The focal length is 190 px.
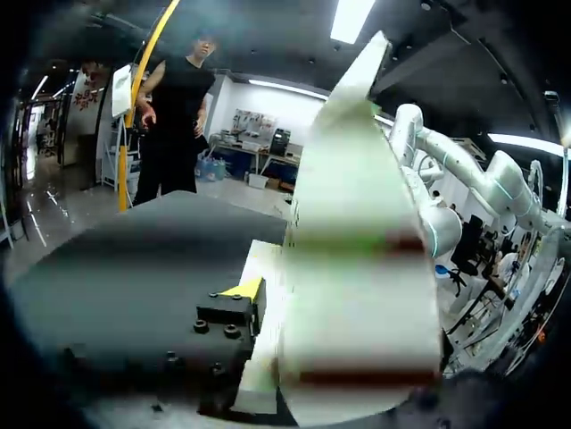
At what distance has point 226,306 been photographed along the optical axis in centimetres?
7.0

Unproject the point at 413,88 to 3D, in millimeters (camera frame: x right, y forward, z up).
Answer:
(2775, 2794, 2655)

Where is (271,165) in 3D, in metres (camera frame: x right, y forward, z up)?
(-0.363, 4.342, 1.037)

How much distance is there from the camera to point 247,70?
3.691 m

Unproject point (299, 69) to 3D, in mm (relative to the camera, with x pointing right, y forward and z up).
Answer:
(294, 3615, 3383)

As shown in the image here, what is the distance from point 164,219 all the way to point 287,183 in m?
3.843

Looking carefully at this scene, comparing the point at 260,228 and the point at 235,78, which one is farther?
the point at 235,78

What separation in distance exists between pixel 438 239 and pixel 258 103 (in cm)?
503.8

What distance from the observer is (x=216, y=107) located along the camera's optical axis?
12.790ft

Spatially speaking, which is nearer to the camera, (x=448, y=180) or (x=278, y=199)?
(x=278, y=199)

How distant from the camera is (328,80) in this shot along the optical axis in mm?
3653

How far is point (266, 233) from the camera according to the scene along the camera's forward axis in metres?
0.572

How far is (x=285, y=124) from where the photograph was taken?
4.377m

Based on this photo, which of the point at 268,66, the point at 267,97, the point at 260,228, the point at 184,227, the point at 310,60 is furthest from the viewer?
the point at 267,97

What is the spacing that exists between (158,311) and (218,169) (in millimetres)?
3665

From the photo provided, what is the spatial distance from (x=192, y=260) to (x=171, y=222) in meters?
0.180

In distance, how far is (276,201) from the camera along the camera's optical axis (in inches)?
135.80

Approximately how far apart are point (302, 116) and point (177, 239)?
4.599m

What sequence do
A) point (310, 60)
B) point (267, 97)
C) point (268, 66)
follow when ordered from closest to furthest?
point (310, 60) → point (268, 66) → point (267, 97)

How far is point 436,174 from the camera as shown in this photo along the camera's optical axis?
104.9 centimetres

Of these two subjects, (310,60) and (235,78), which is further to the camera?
(235,78)

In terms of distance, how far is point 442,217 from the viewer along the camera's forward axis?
252 mm

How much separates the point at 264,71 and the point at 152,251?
4851 millimetres
